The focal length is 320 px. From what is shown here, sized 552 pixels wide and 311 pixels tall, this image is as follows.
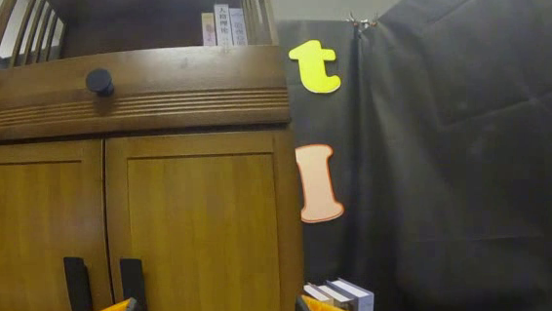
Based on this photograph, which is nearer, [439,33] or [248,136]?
[248,136]

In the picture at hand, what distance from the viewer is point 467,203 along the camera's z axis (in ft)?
2.538

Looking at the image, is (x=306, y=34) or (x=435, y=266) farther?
(x=306, y=34)

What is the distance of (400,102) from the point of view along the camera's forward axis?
1.069m

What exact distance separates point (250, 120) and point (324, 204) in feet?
2.679

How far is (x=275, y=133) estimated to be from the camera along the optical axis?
46.7 centimetres

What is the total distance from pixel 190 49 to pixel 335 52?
1.008 meters

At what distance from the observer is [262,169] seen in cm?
45.1

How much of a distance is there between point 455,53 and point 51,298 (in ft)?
3.979

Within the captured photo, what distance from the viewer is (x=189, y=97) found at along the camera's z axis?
1.454 ft

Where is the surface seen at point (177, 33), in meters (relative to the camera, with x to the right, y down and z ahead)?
(-0.262, -0.394, 0.790)

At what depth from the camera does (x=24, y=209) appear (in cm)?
34.1

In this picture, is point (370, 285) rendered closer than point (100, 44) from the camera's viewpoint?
No

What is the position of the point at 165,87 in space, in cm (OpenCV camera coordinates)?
(-16.3, -11.8, 43.8)

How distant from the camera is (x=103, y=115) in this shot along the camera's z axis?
1.312ft

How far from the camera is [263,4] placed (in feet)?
1.823

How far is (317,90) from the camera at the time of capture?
50.11 inches

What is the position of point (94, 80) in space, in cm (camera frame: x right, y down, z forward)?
(-25.0, -12.3, 37.4)

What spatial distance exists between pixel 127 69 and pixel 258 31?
0.305 meters

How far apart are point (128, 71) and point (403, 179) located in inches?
36.01

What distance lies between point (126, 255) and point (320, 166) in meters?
0.928

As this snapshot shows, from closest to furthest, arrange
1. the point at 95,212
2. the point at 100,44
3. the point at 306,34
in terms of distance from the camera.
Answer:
the point at 95,212 < the point at 100,44 < the point at 306,34

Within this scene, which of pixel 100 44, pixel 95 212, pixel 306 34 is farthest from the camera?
pixel 306 34
